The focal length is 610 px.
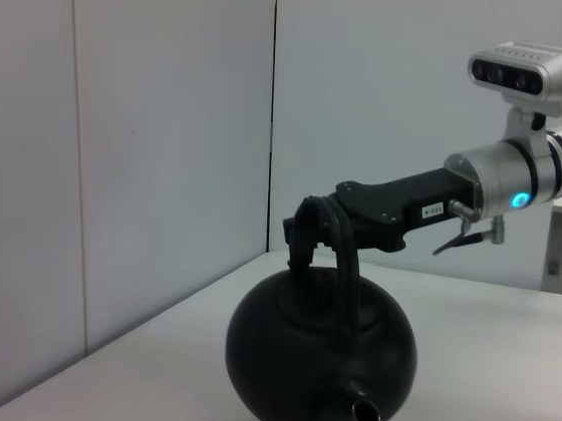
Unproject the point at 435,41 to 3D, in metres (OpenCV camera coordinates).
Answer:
(0.203, -0.223, 0.816)

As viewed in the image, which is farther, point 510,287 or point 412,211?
point 510,287

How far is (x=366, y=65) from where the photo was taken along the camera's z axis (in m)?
0.855

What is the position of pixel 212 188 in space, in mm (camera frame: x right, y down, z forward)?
(-88, -28, 785)

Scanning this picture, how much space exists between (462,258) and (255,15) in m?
0.439

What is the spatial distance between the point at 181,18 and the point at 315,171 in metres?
0.325

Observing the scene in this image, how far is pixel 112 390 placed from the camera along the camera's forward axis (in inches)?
21.03

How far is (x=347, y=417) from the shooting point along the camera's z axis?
0.354m

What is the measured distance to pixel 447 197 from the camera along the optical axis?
1.434 feet

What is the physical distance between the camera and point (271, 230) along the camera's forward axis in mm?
962

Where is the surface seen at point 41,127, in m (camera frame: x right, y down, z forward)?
(-0.201, -0.069, 0.516)

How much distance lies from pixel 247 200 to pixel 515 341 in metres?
0.406

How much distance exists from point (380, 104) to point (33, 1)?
19.57 inches

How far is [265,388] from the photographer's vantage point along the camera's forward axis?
1.239 feet

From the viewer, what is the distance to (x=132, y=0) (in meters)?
0.602

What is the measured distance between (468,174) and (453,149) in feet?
1.332

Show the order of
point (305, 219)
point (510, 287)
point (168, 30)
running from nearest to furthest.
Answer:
1. point (305, 219)
2. point (168, 30)
3. point (510, 287)

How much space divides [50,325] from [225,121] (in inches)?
13.89

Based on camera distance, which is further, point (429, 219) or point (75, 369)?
point (75, 369)

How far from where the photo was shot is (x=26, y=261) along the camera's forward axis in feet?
1.709

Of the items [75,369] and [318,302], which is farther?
[75,369]

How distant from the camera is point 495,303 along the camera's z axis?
0.762m

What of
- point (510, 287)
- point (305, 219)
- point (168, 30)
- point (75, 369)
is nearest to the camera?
point (305, 219)
